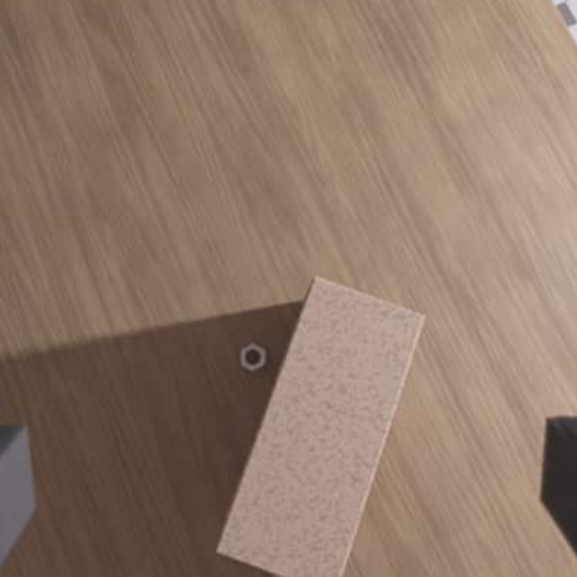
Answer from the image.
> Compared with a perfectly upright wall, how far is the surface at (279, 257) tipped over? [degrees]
90 deg.
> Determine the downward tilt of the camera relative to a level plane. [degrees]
80 deg.
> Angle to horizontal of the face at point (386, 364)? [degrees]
0 deg.
